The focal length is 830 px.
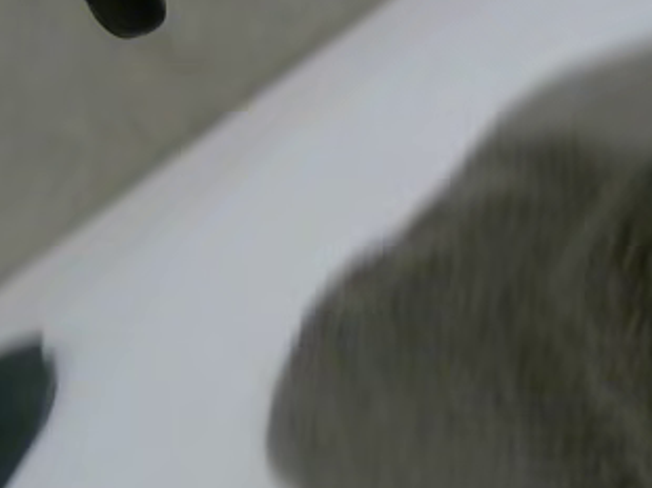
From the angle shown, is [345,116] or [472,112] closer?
[472,112]

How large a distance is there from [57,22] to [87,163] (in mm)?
109

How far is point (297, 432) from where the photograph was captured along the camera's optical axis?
0.880ft

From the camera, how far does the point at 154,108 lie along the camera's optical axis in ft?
2.264

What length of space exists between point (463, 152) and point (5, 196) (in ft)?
1.389

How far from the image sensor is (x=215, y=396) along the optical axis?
322 mm

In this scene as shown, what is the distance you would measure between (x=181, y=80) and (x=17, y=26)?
124 mm

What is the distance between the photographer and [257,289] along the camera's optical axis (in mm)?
377

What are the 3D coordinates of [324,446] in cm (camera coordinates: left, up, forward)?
(0.0, -6.1, 25.3)

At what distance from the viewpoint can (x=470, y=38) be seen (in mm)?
499

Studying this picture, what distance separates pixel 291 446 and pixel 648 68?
0.204 m

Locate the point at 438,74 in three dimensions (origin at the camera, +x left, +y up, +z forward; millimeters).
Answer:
(-66, 99, 475)

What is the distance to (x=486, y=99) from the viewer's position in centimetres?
40.1

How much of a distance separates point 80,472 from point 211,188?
0.252 m

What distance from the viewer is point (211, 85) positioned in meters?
0.701

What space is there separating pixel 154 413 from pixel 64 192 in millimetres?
383

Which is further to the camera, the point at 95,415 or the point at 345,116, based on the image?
the point at 345,116

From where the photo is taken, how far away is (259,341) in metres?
0.335

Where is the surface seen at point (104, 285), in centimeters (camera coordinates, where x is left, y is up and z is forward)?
(12.8, -2.4, 51.1)

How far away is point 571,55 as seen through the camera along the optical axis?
38.6 cm
